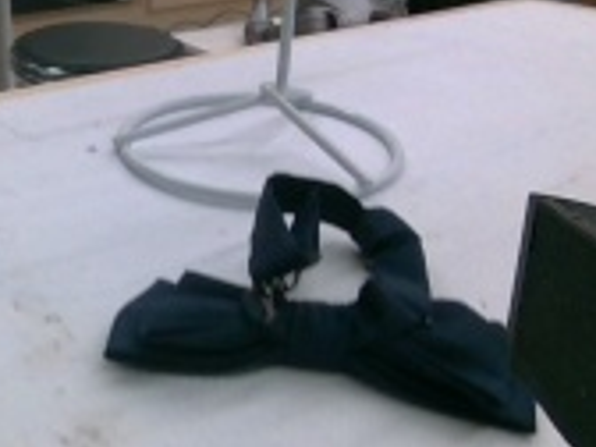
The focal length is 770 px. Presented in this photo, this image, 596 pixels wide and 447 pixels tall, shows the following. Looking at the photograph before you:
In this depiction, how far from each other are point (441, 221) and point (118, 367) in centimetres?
15.8

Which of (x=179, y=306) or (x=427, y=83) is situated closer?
(x=179, y=306)

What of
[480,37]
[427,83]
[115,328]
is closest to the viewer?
[115,328]

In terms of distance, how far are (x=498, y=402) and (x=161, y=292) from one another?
0.103 metres

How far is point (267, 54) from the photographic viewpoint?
533 millimetres

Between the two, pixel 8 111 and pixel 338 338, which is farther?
pixel 8 111

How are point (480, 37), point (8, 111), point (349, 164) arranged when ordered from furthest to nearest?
point (480, 37)
point (8, 111)
point (349, 164)

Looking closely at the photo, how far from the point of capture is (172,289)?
0.250 m

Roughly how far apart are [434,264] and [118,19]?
280.5 cm

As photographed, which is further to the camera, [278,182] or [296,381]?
[278,182]

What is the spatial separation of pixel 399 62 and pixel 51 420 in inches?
15.47

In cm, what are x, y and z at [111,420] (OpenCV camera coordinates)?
(-5.0, 5.3, 20.3)

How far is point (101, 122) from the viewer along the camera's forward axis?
0.396 m

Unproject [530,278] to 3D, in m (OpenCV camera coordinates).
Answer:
(0.029, 0.007, 0.106)

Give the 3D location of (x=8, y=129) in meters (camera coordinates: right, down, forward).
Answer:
(-0.148, -0.048, 0.376)

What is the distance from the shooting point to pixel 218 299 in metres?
0.236

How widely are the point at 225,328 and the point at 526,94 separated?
327 mm

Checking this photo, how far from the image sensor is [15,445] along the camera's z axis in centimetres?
18.9

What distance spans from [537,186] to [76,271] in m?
0.211

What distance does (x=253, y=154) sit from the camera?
374 mm

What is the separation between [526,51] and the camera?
1.918 feet

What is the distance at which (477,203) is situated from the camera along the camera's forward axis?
1.139ft

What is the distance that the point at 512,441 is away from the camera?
21.6 cm
